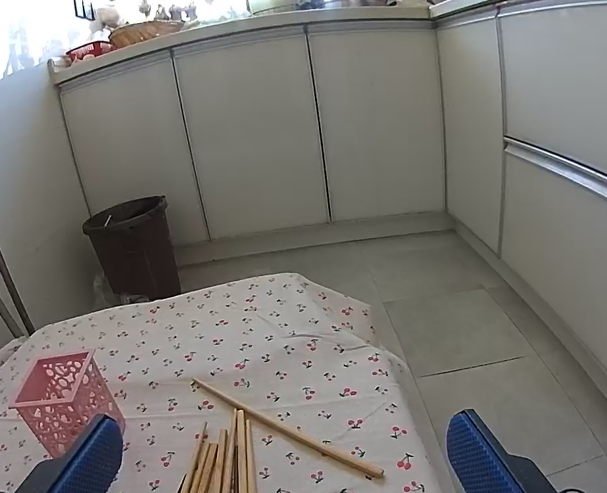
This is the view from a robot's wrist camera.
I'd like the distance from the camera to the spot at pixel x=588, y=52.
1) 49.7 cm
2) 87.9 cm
1
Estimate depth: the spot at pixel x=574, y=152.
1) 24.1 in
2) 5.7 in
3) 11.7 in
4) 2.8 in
1
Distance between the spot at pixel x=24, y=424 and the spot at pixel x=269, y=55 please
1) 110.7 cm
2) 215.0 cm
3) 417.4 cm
1
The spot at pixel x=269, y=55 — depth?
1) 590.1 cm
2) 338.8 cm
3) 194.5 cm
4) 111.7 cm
4
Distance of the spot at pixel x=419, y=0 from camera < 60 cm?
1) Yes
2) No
2
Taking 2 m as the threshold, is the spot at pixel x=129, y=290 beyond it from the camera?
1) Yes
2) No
2
